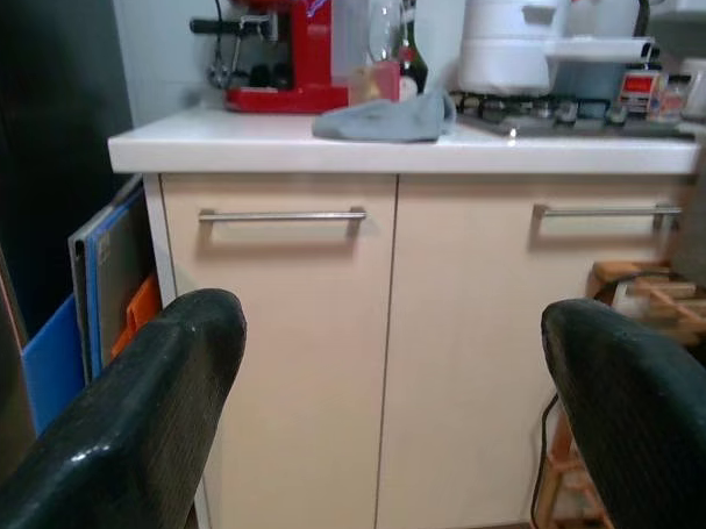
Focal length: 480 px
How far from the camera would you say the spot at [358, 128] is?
Its depth is about 580 millimetres.
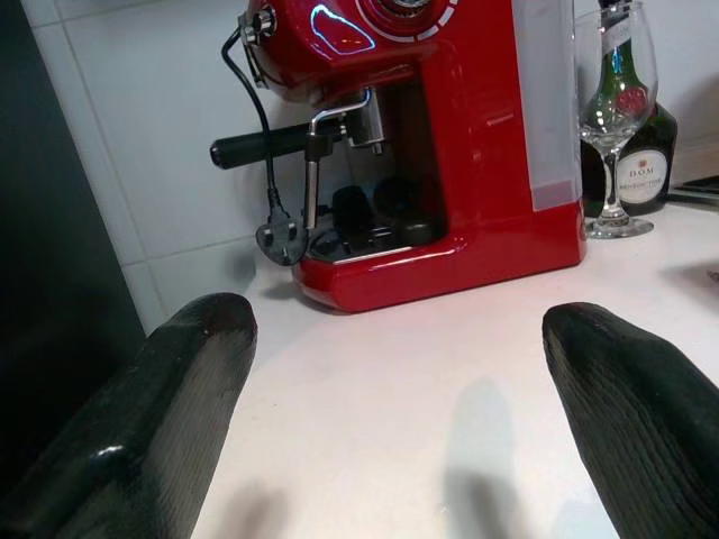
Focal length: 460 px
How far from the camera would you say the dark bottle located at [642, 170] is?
Its depth is about 459 millimetres.
